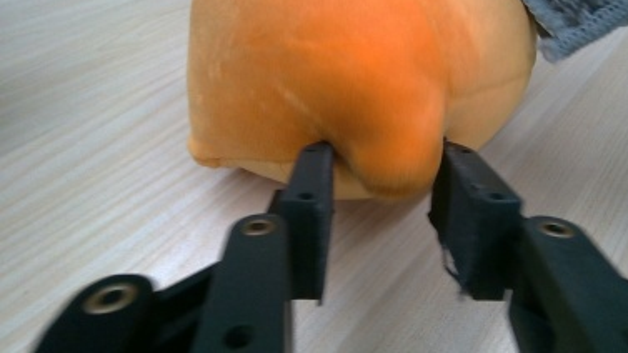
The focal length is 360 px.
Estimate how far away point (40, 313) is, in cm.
13.0
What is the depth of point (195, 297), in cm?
6.5
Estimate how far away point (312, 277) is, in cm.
7.6
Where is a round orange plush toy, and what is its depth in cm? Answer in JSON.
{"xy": [362, 50], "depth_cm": 10.1}
